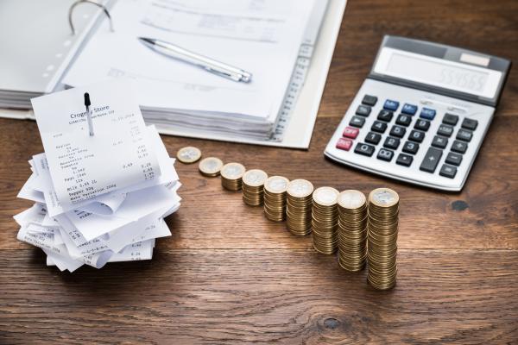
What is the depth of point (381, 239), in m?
0.770
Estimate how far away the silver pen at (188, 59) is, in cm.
108.4
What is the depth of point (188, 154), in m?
0.996
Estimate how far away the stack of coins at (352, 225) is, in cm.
79.5
